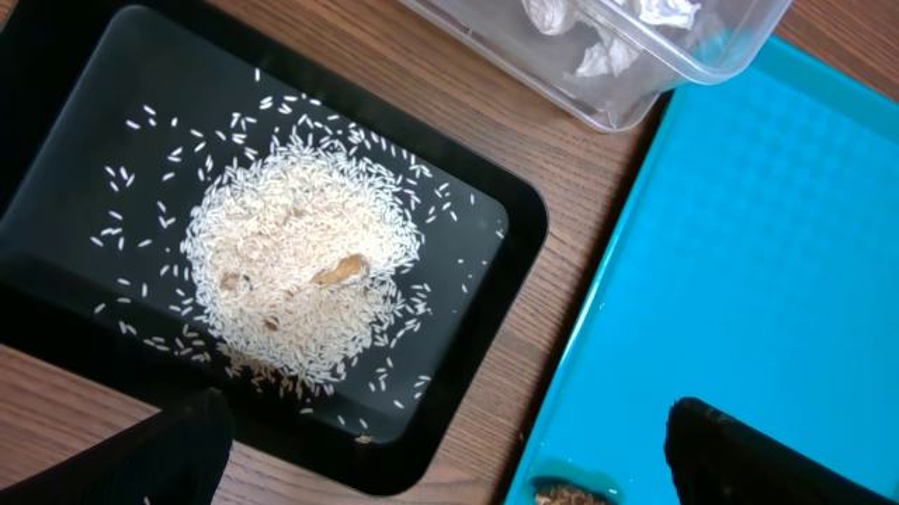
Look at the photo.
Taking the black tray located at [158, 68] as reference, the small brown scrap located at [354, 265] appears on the right side in the photo.
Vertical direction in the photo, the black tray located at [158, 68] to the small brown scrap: down.
